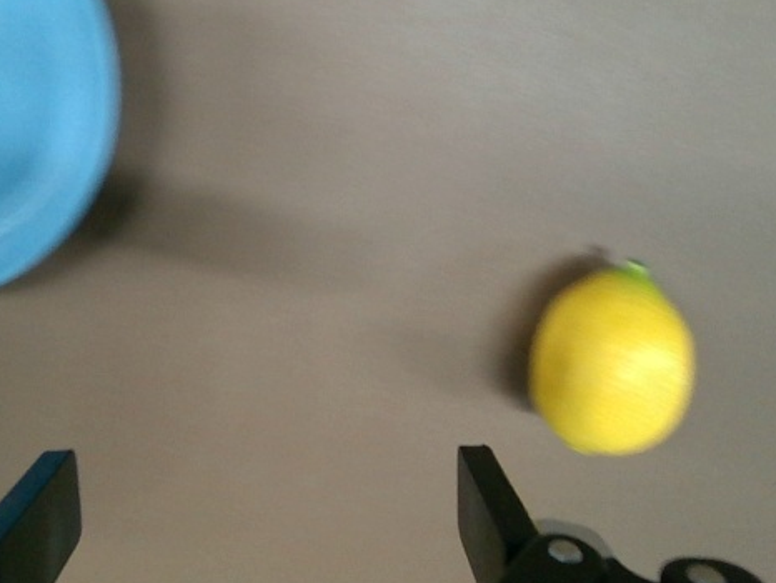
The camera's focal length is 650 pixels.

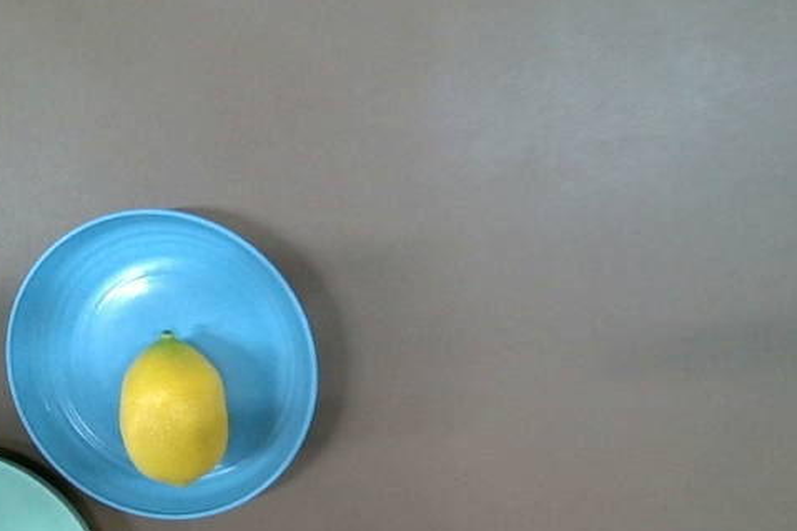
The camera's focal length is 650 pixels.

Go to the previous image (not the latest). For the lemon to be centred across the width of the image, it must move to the left.
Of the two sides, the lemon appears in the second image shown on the left.
